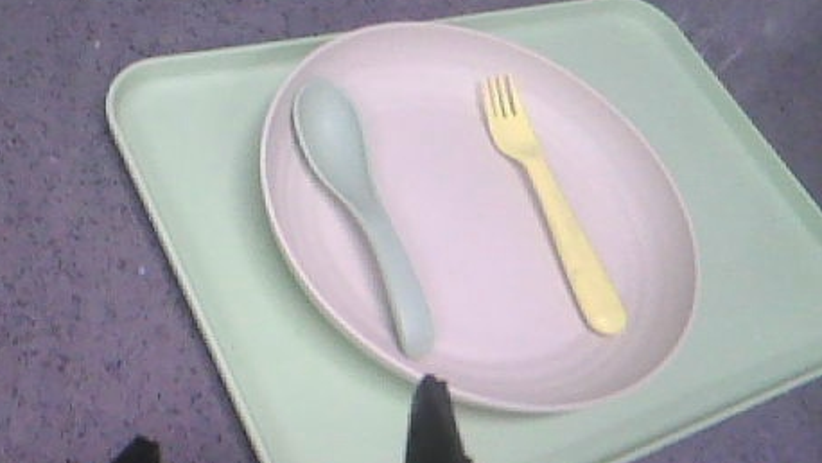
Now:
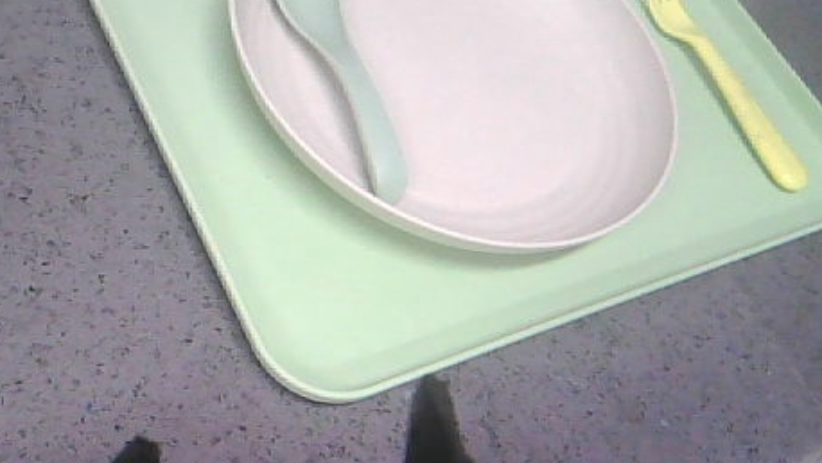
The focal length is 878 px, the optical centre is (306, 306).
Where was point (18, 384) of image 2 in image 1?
out of view
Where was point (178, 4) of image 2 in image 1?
[210, 159]
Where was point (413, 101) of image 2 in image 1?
[437, 247]
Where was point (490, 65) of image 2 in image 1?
[511, 205]
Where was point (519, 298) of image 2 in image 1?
[544, 450]
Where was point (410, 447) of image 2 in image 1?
on the gripper
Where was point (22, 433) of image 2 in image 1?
out of view
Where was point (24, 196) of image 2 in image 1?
[64, 365]
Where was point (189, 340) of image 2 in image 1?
out of view
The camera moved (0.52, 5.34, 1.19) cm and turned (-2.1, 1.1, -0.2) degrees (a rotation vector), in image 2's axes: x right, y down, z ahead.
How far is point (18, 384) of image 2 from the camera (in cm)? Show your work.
In image 1: out of view, so can't triangulate
Depth ≈ 31.0 cm
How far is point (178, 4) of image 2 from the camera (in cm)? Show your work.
In image 1: (210, 159)
Lens distortion: small
Corrected for the turn = (210, 159) rotated by (2.1, -1.1, 0.2) degrees = (193, 125)
Disparity in y = 125 − 4 = 121 px
Pixels from centre = 125 − 306 = -181 px
Depth = (focal length × move down − pixels from centre × move ahead) / disparity = (878 × 5.34 − (-181) × 1.19) / 121 = (4688.52 − (-215.39)) / 121 = 4903.91 / 121 = 40.5 cm
